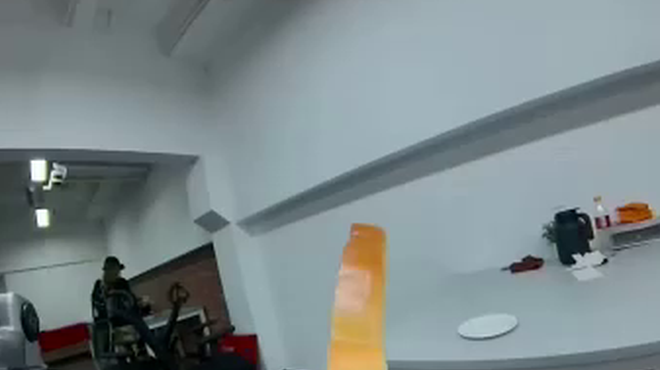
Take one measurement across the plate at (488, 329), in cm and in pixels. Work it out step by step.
True span ≈ 15.3 cm
Edges: (456, 330), (517, 323)
Apparent span = √((517 - 456)² + (330 - 323)²) = 61 px
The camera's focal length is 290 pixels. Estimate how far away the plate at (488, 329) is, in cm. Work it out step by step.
Distance from the camera = focal length × true span / apparent span = 290 × 15.3 / 61 = 72.7 cm
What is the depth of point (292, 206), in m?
2.151
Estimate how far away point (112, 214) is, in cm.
488.3
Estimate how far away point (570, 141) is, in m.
1.154
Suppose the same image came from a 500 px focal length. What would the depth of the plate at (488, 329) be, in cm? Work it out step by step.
Distance from the camera = focal length × true span / apparent span = 500 × 15.3 / 61 = 125.4 cm
